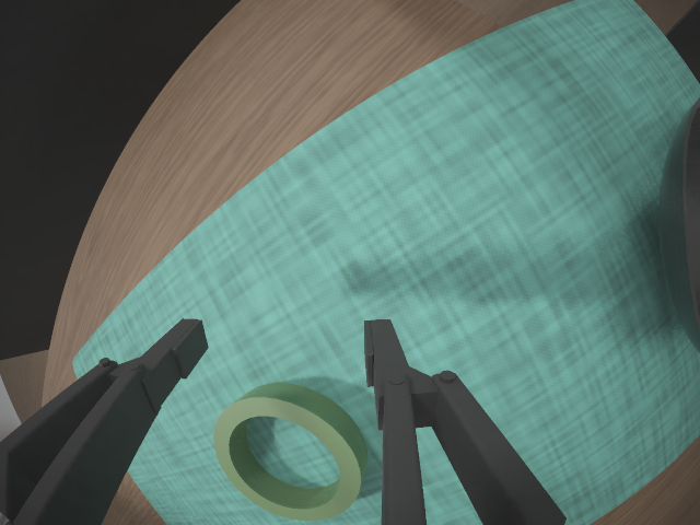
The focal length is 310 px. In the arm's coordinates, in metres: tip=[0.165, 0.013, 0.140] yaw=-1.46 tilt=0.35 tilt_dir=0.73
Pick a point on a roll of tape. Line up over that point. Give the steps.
Roll of tape: pixel (313, 419)
Where the gripper would land: (318, 315)
Offset right in the image ≈ 0.003 m
Offset up in the image ≈ -0.056 m
Image right, in the arm's axes = (cos(yaw), sin(yaw)) = (cos(-1.46), sin(-1.46)) = (0.111, -0.994)
Image up, in the arm's axes = (-sin(yaw), cos(yaw)) = (0.994, 0.111)
Move = offset right × image right + offset up × image up = 0.003 × (0.111, -0.994) + (-0.056) × (0.994, 0.111) = (-0.055, -0.009) m
Target = tip + move = (0.165, 0.013) + (-0.055, -0.009) = (0.110, 0.004) m
Distance to move = √((-0.055)² + (-0.009)²) = 0.056 m
Lined up before moving (within 0.02 m)? 0.056 ≥ 0.02, so no
